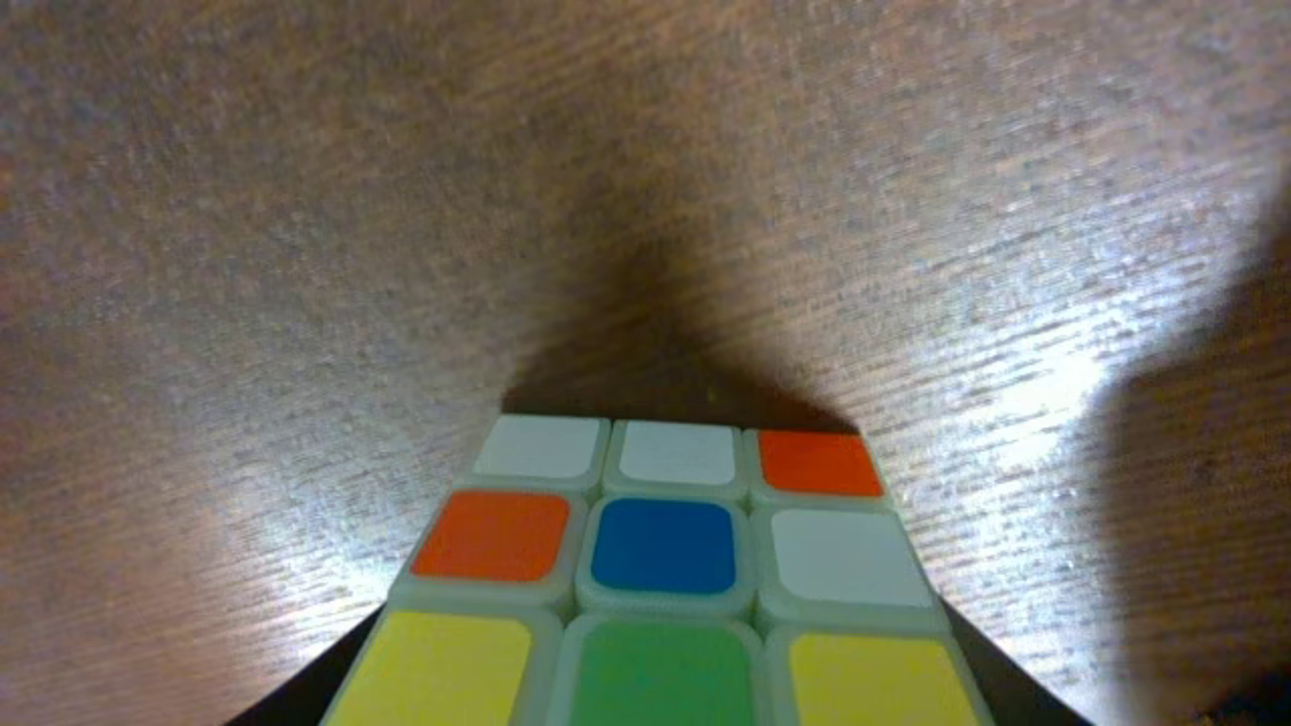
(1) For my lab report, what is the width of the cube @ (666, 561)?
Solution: ~1.8 cm
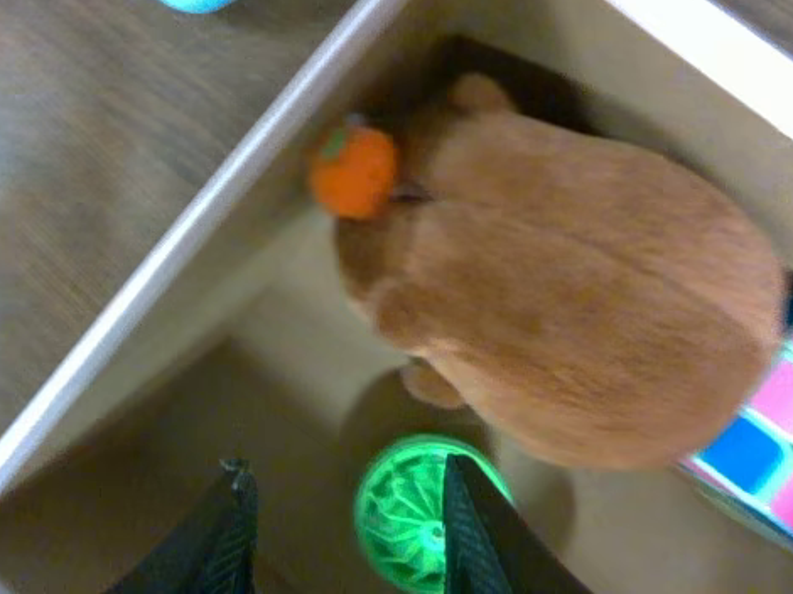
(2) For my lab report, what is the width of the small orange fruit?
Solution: ~2.0 cm
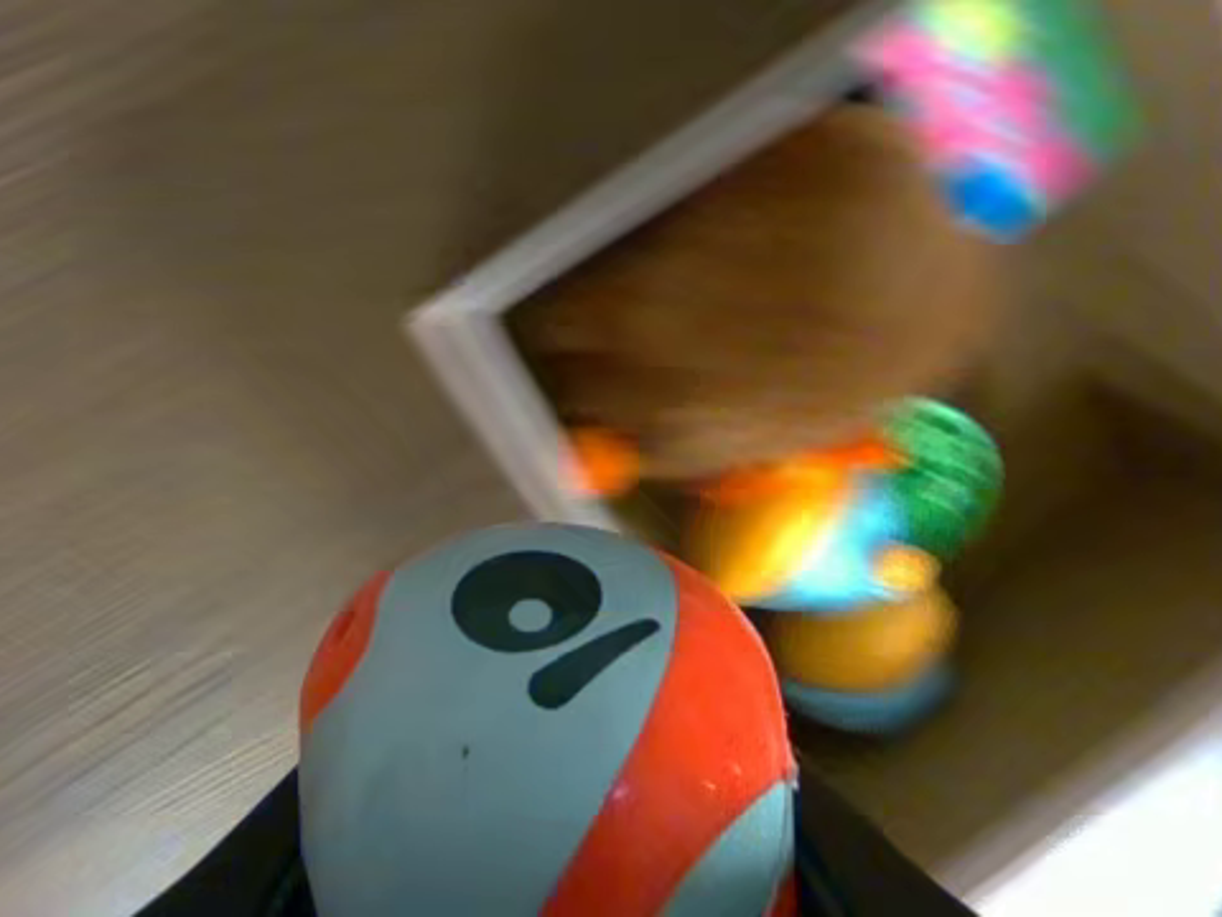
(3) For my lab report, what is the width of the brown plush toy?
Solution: ~7.4 cm
